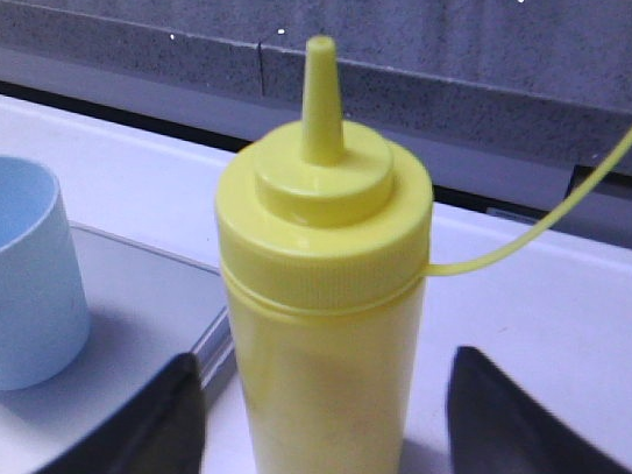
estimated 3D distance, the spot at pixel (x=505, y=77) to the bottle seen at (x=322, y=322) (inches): 10.5
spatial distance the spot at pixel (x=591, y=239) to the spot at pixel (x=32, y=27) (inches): 18.7
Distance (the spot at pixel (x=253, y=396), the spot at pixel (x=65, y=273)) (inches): 3.9
